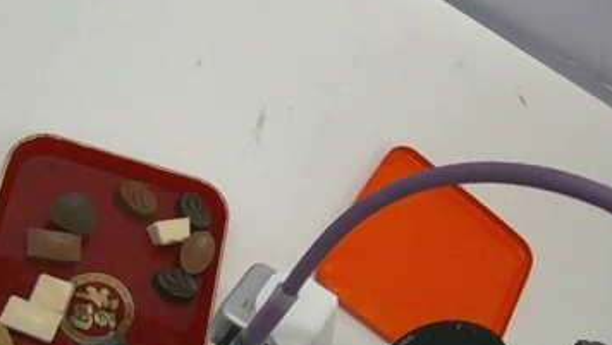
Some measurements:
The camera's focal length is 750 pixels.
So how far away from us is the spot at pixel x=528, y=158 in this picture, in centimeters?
80.7cm
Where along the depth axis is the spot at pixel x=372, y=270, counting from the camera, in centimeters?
66.2cm
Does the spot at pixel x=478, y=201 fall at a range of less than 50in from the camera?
yes
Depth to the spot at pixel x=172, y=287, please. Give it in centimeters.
57.1cm
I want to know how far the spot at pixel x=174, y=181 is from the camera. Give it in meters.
0.615m
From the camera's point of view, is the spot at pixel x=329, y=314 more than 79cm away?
no
